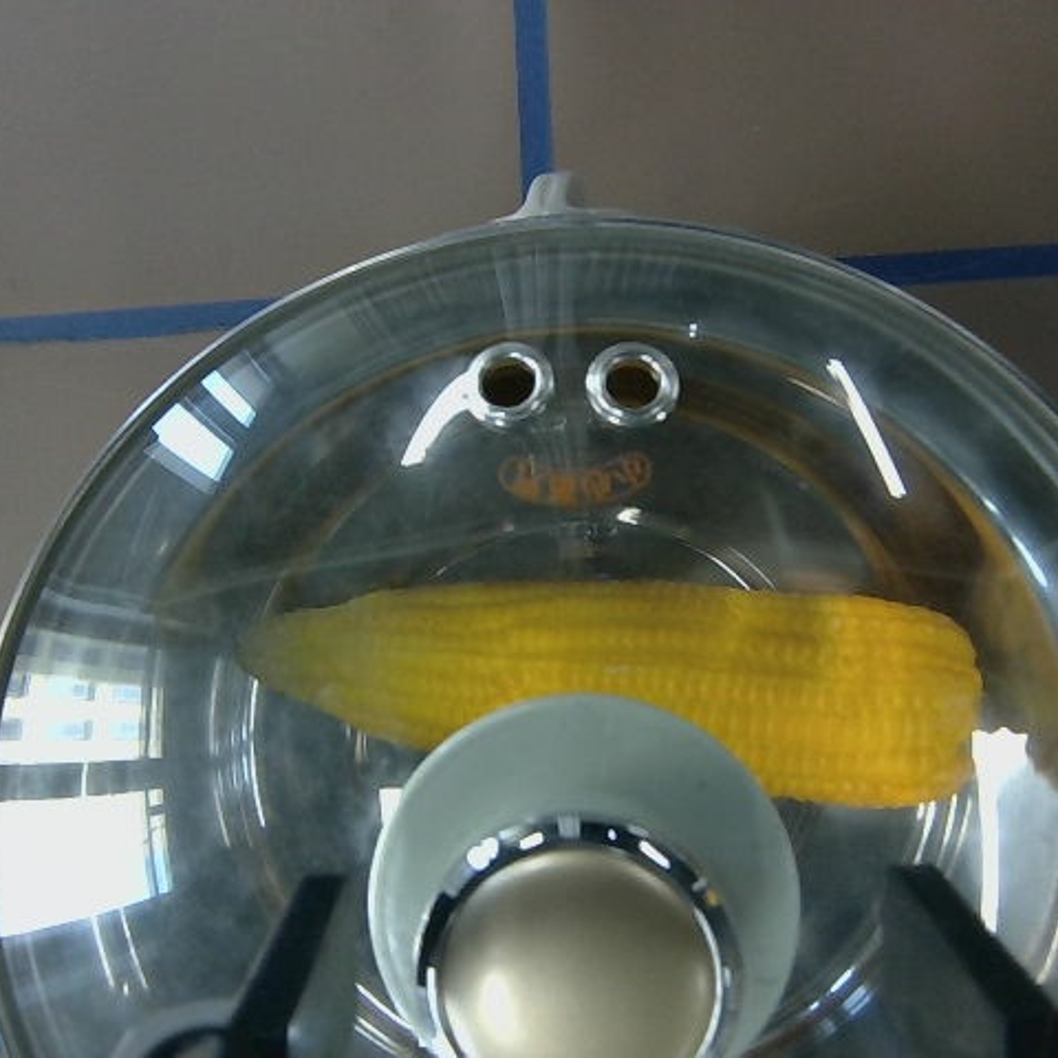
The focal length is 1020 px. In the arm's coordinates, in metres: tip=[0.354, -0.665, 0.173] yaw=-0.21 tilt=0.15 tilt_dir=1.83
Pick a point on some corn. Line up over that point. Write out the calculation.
Corn: pixel (843, 695)
Going straight down, the gripper lands at: (613, 905)
Error right in the picture ≈ 0.052 m
Error up in the picture ≈ 0.023 m
Picture right, in the arm's axes = (cos(yaw), sin(yaw)) = (cos(-0.21), sin(-0.21)) = (0.978, -0.208)
Picture up, in the arm's axes = (-sin(yaw), cos(yaw)) = (0.208, 0.978)
Move = error right · picture right + error up · picture up = 0.052 · (0.978, -0.208) + 0.023 · (0.208, 0.978) = (0.056, 0.012) m
Target = tip + move = (0.354, -0.665) + (0.056, 0.012) = (0.410, -0.653) m
Length of the move = √(0.056² + 0.012²) = 0.057 m
Lined up before the move (within 0.02 m)? 0.057 ≥ 0.02, so no
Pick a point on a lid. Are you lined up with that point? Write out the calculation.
Lid: pixel (598, 413)
Going straight down, the gripper lands at: (613, 905)
Error right in the picture ≈ -0.002 m
Error up in the picture ≈ 0.086 m
Picture right, in the arm's axes = (cos(yaw), sin(yaw)) = (cos(-0.21), sin(-0.21)) = (0.978, -0.208)
Picture up, in the arm's axes = (-sin(yaw), cos(yaw)) = (0.208, 0.978)
Move = error right · picture right + error up · picture up = -0.002 · (0.978, -0.208) + 0.086 · (0.208, 0.978) = (0.016, 0.085) m
Target = tip + move = (0.354, -0.665) + (0.016, 0.085) = (0.370, -0.580) m
Length of the move = √(0.016² + 0.085²) = 0.086 m
Lined up (within 0.02 m)? 0.086 ≥ 0.02, so no
